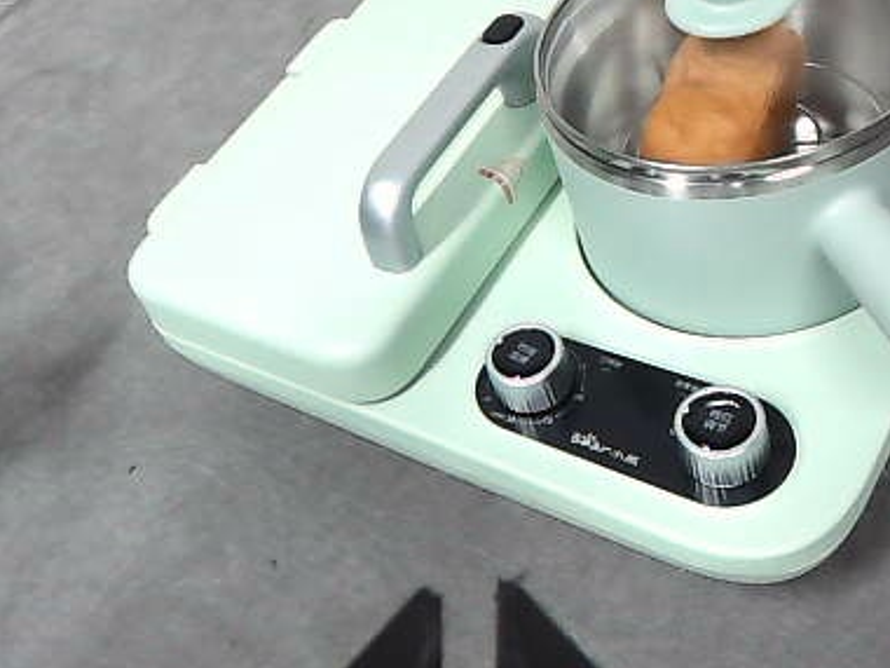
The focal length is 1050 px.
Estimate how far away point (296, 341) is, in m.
0.450
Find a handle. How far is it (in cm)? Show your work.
Pixel: (495, 62)
Edges: (368, 252), (534, 16)
Apparent size = √((534 - 368)² + (252 - 16)²) = 289 px
Actual size ≈ 13.2 cm
Distance from the camera = focal length × actual size / apparent size = 1050 × 13.2 / 289 = 48.0 cm
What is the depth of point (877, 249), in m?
0.352
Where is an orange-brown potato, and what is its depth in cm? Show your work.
Pixel: (722, 108)
Edges: (667, 82), (794, 105)
Apparent size = √((794 - 667)² + (105 - 82)²) = 129 px
Actual size ≈ 4.9 cm
Distance from the camera = focal length × actual size / apparent size = 1050 × 4.9 / 129 = 39.9 cm
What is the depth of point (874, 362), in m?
0.399
